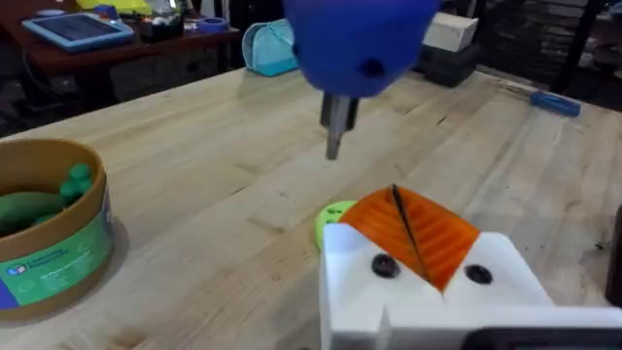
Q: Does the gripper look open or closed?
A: It looks open, with a gap between the blue part and the orange-padded part.
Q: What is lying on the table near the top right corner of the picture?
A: A tool with a blue handle, like a screwdriver
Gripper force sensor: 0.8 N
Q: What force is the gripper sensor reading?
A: The gripper force sensor reads 0.8 N.
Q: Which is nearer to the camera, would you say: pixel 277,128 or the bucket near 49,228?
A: bucket near 49,228
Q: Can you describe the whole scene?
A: A robot gripper with white, orange and blue parts reaches over a light wooden table. A round container with green items inside sits at the left, and a bright green round object is partly hidden behind the gripper. The background is a cluttered workspace with another table holding a tablet-like device and other items.
